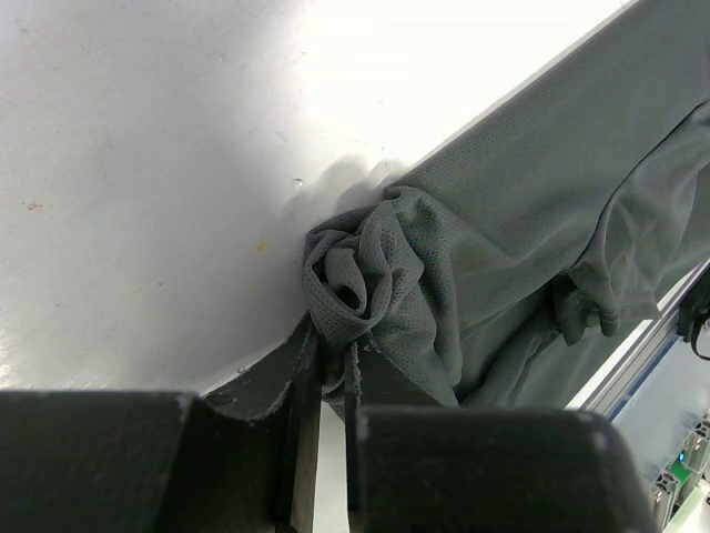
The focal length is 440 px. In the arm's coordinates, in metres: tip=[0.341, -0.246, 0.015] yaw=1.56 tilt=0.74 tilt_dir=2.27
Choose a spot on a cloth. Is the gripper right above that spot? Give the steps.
Cloth: pixel (508, 261)
Spot straight below the gripper: (329, 315)
Offset right in the image ≈ 0.079 m
Offset up in the image ≈ 0.007 m
Image right, in the arm's axes = (cos(yaw), sin(yaw)) = (cos(1.56), sin(1.56)) = (0.011, 1.000)
Image up, in the arm's axes = (-sin(yaw), cos(yaw)) = (-1.000, 0.011)
Move = offset right × image right + offset up × image up = 0.079 × (0.011, 1.000) + 0.007 × (-1.000, 0.011) = (-0.006, 0.079) m
New position = tip + move = (0.341, -0.246) + (-0.006, 0.079) = (0.335, -0.167) m
Length of the move = √((-0.006)² + 0.079²) = 0.079 m
Lined up (within 0.02 m)? 0.079 ≥ 0.02, so no
